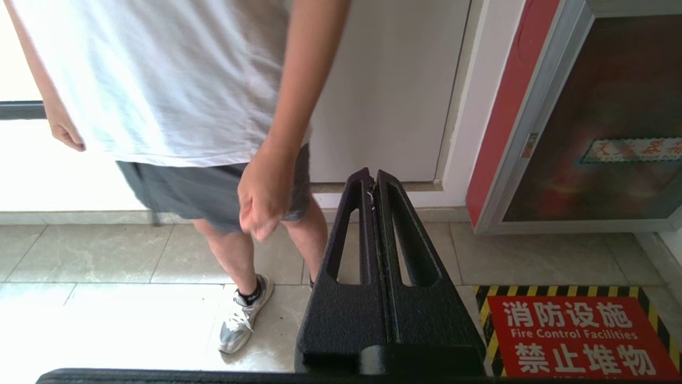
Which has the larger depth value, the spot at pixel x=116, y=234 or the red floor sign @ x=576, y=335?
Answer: The spot at pixel x=116, y=234.
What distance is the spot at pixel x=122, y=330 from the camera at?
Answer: 122.1 cm.
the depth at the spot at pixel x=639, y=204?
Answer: 112.2 cm.
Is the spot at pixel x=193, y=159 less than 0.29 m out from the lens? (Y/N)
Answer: N.
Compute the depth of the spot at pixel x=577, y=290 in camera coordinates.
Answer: 123.4 cm.
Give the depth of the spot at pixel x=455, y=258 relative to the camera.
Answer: 134.3 cm.
